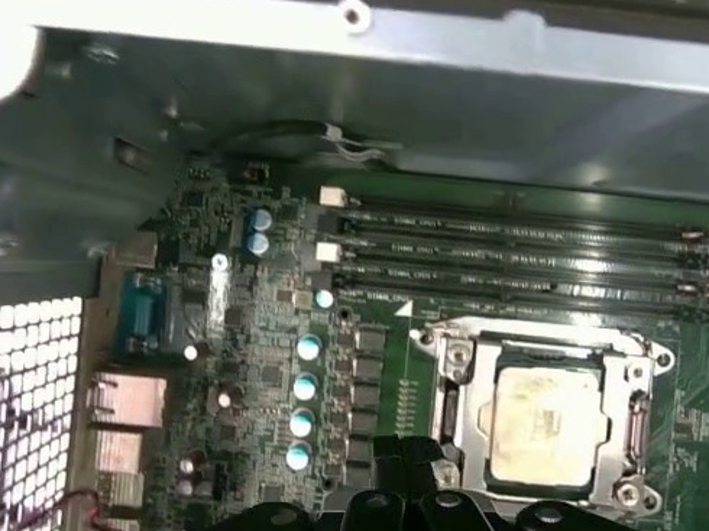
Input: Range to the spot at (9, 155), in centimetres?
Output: about 10 centimetres
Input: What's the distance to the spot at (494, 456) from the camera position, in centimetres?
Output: about 22 centimetres
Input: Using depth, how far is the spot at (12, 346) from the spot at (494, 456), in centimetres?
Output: about 17 centimetres
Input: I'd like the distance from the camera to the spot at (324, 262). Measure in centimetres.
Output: about 22 centimetres
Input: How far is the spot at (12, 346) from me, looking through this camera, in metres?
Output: about 0.15 metres
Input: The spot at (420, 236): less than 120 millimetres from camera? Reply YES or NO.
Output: NO
